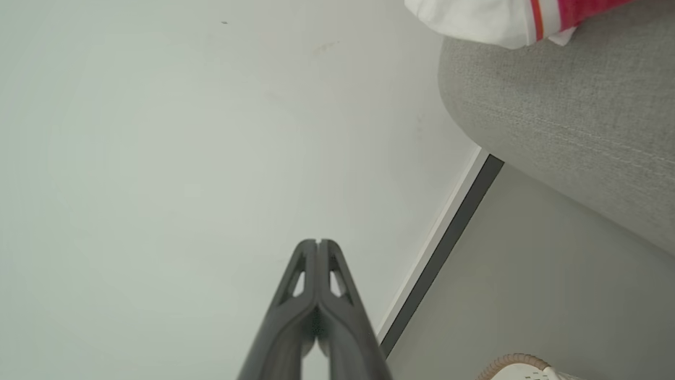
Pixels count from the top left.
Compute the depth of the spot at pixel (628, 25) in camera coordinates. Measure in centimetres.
19.2
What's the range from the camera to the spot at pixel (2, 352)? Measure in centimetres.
72.1
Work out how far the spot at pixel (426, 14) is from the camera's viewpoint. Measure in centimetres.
24.8
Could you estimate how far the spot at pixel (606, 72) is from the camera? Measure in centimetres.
20.4
